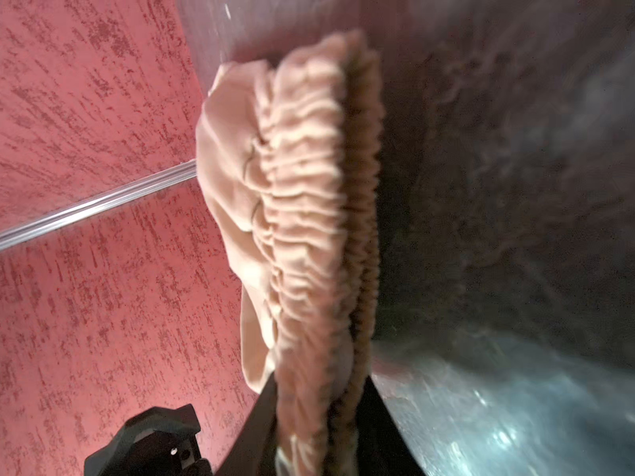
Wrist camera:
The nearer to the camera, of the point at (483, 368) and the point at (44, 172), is the point at (483, 368).
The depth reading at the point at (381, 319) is 13.5 centimetres.
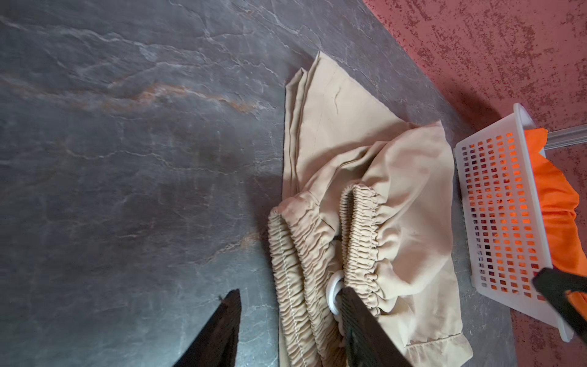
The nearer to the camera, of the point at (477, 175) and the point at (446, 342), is the point at (446, 342).
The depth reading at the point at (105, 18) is 12.5 centimetres.
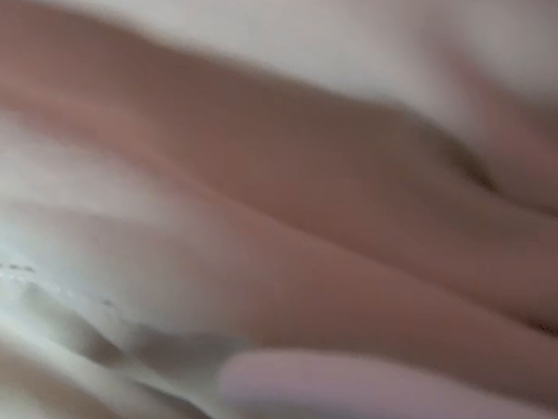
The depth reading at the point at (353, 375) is 8.0 centimetres.
